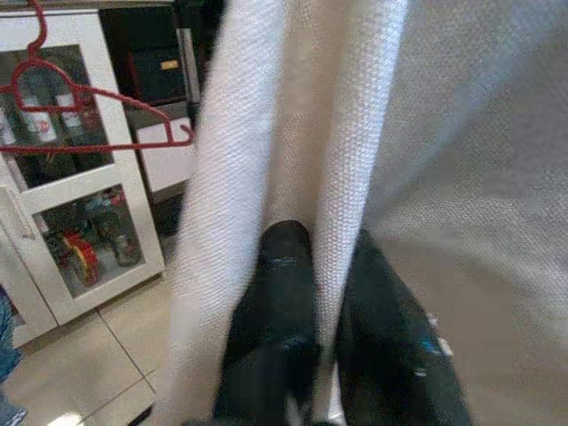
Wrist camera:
I need to know which is nearer the camera, the surface at (x=303, y=251) or the surface at (x=108, y=211).
[1] the surface at (x=303, y=251)
[2] the surface at (x=108, y=211)
Answer:
[1]
I'm trying to tell which is farther from the camera, the surface at (x=73, y=198) or the surface at (x=522, y=251).
[1] the surface at (x=522, y=251)
[2] the surface at (x=73, y=198)
Answer:
[2]
quick q: the surface at (x=212, y=130) farther from cam than the surface at (x=56, y=327)?
[1] No
[2] Yes
Answer:
[1]
